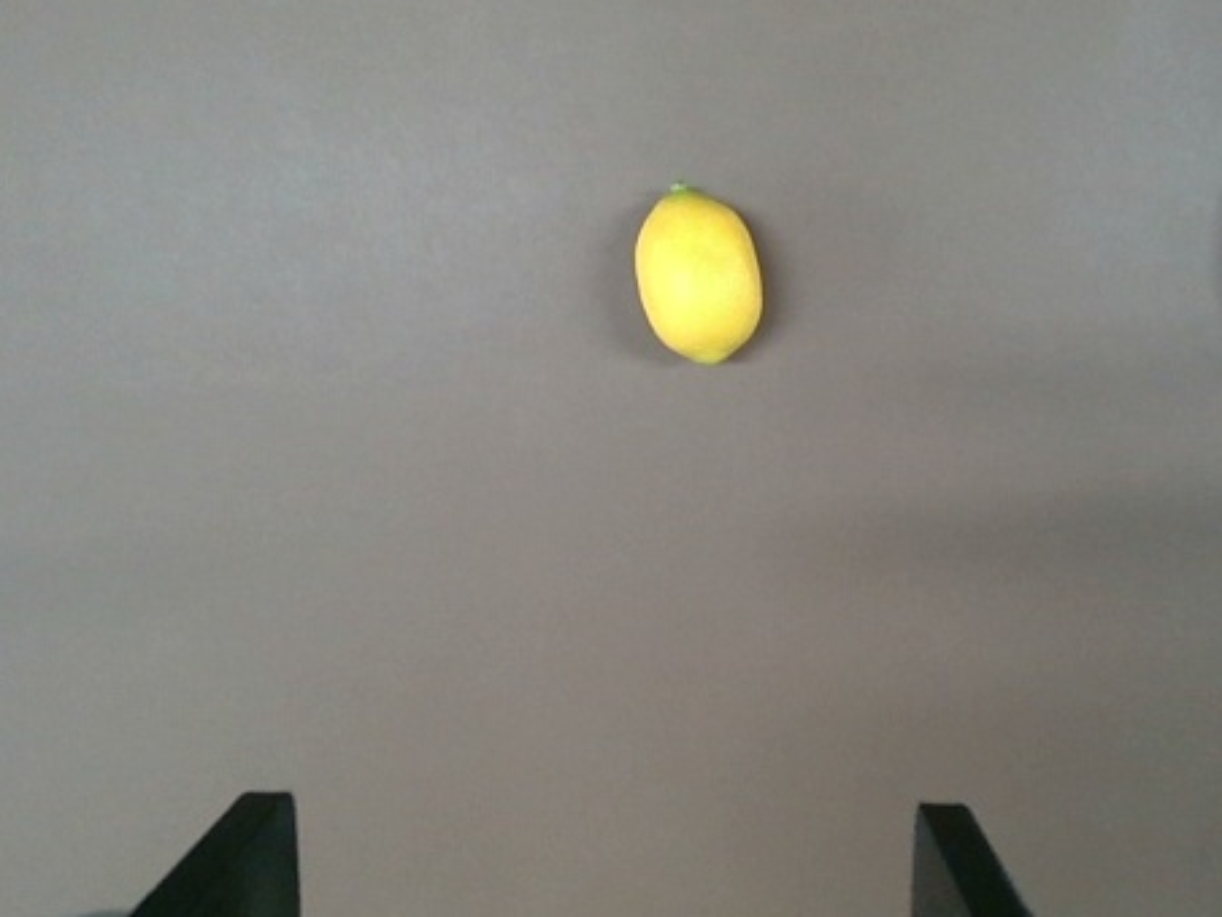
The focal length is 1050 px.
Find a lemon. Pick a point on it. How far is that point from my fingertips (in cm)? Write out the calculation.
Where the fingertips would meet: pixel (607, 854), depth ≈ 16.4 cm
Lemon: pixel (698, 271), depth ≈ 51.9 cm
Ahead = object depth - fingertip depth = 51.9 - 16.4 = 35.5 cm
Right of the fingertips ≈ 2.3 cm
Down from the fingertips ≈ -15.4 cm
Total distance = sqrt(ahead^2 + right^2 + down^2) = sqrt(35.5^2 + 2.3^2 + (-15.4)^2) = 38.8 cm
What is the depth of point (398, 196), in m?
0.573
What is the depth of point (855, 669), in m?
0.611
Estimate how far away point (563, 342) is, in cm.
58.4
